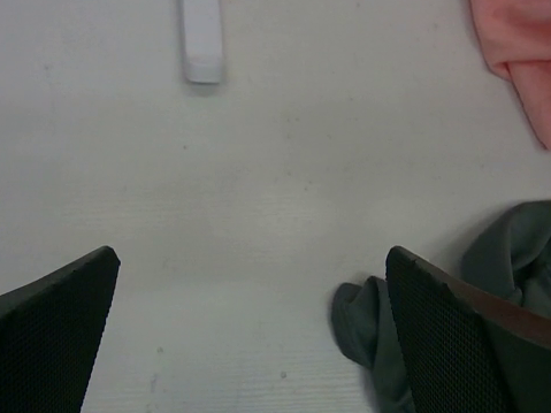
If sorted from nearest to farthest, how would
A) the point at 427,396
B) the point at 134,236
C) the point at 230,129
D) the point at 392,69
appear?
the point at 427,396, the point at 134,236, the point at 230,129, the point at 392,69

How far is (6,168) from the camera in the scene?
32.8 centimetres

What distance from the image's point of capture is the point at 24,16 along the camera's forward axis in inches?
13.74

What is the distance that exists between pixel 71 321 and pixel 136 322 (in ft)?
0.735

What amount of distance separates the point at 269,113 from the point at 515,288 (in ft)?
0.784

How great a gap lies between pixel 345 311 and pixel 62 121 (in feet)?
0.853

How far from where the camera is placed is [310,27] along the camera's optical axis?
0.390 meters

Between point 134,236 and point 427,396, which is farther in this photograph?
point 134,236

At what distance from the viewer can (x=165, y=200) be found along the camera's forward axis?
1.128ft

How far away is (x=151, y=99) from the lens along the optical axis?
1.165ft

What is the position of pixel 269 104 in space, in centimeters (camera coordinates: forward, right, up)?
(37.2, -0.5, 8.5)

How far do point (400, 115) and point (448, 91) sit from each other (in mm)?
54

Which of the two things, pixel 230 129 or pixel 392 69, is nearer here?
pixel 230 129

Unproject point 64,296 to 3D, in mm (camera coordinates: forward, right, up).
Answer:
(111, -52, -22)

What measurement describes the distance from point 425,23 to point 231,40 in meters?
0.181

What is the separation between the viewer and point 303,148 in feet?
1.213

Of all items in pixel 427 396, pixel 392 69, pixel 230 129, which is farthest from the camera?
pixel 392 69

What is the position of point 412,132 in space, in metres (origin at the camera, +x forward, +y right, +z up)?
(0.389, 0.119, 0.064)

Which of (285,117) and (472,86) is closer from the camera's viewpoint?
(285,117)

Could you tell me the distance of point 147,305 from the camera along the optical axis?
0.329 meters

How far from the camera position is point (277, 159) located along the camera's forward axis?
0.365 metres

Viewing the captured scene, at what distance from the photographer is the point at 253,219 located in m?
0.353

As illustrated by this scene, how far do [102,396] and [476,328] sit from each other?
0.979 feet
